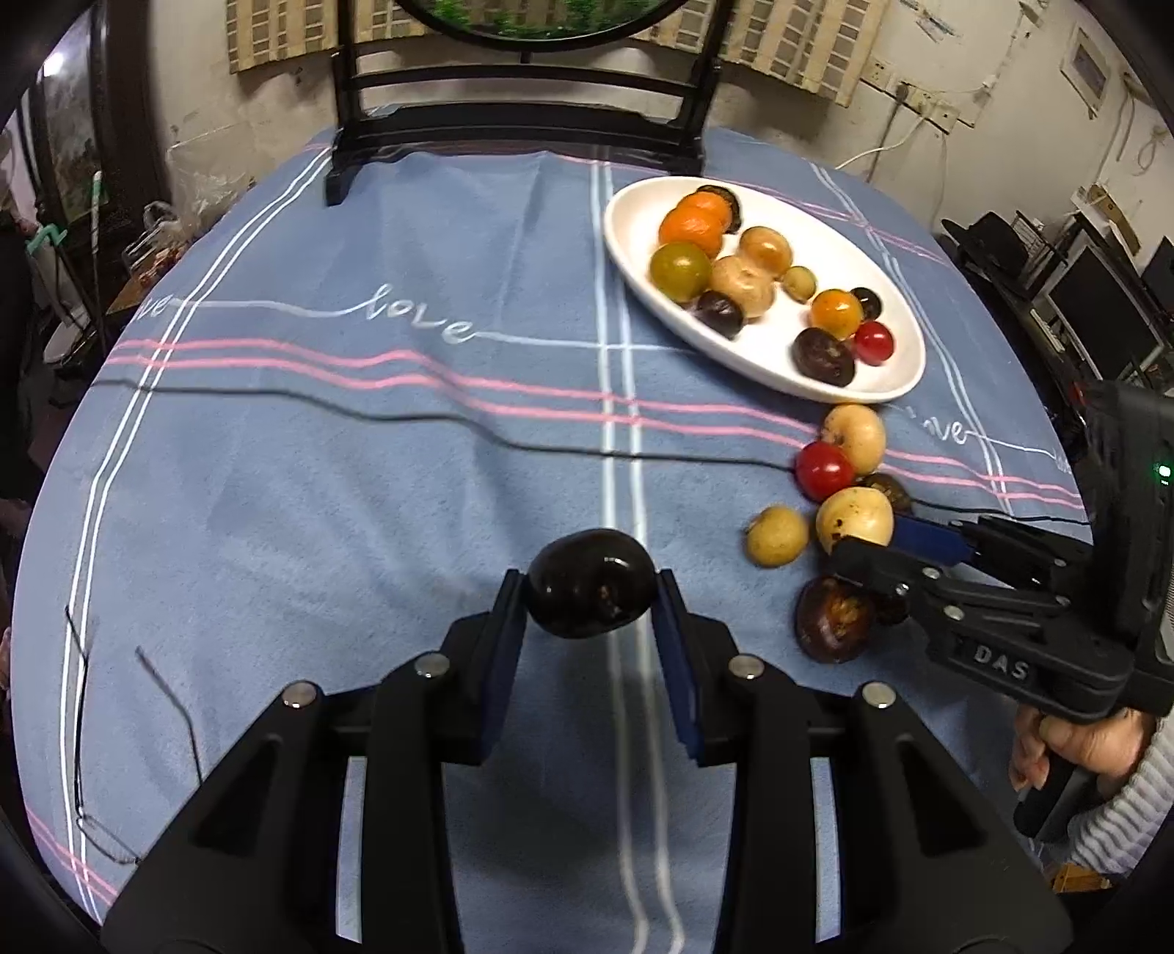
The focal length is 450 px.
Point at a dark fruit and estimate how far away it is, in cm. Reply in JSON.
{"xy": [591, 593], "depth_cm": 10.9}
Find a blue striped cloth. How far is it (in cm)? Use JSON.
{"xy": [367, 478], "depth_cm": 18.5}
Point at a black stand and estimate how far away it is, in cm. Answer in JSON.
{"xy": [514, 111], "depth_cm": 33.3}
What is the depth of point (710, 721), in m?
0.063
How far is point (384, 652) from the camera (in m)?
0.152
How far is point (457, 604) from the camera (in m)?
0.166
